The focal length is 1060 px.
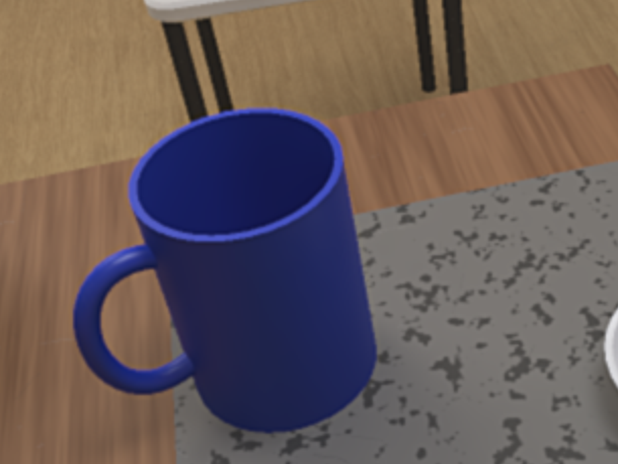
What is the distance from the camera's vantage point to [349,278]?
1.364 feet

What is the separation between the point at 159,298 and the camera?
52.0 cm

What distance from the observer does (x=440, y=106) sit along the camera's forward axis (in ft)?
1.98

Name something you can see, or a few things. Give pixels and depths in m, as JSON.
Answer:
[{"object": "mug", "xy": [250, 290], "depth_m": 0.389}]

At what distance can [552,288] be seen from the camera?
18.78 inches

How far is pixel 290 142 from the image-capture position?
1.430 feet

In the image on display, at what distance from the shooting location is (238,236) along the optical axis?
375mm
